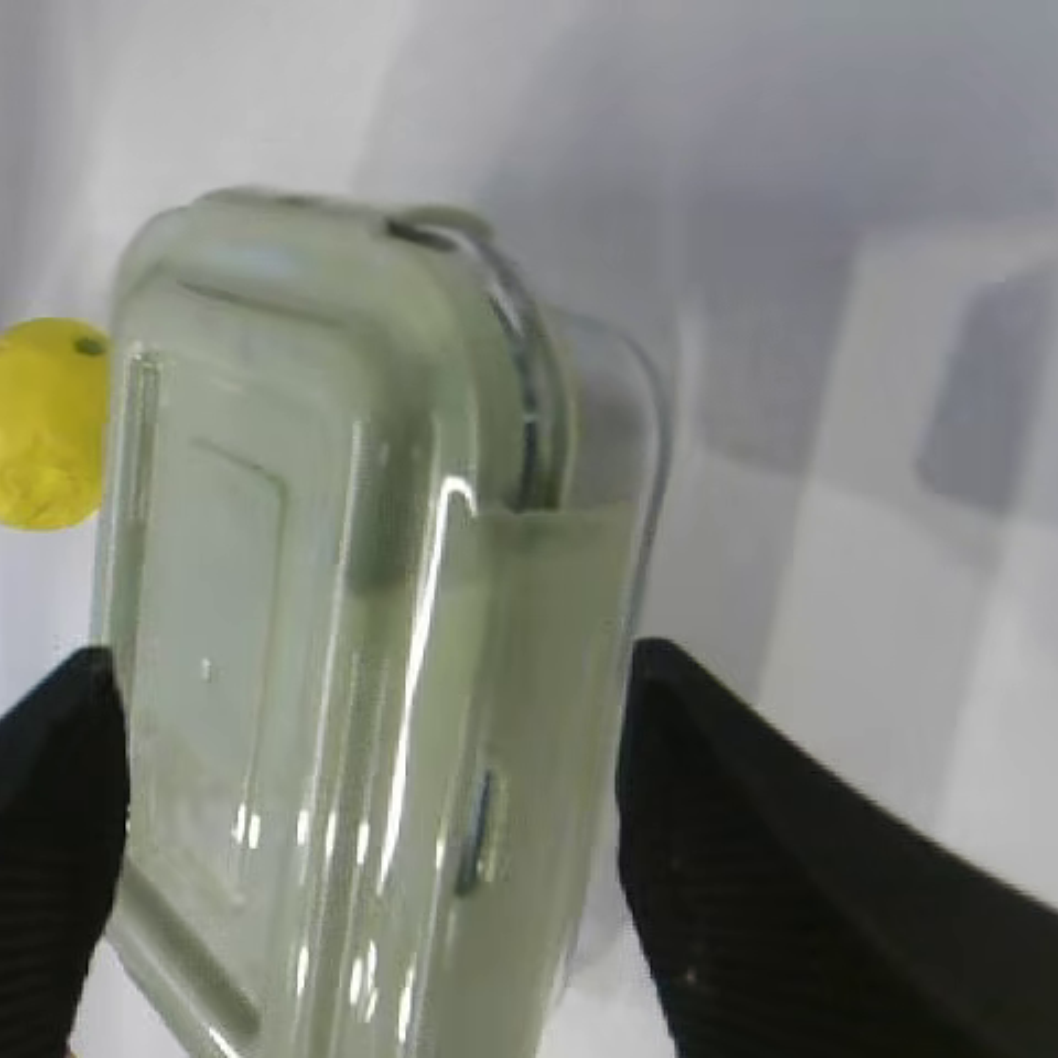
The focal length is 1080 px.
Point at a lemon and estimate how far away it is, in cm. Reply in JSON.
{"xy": [31, 426], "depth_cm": 28.5}
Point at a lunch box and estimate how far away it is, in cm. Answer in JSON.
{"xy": [351, 618], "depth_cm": 15.3}
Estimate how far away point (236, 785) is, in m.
0.178
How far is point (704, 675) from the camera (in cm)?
10.7
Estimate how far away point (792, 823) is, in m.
0.082
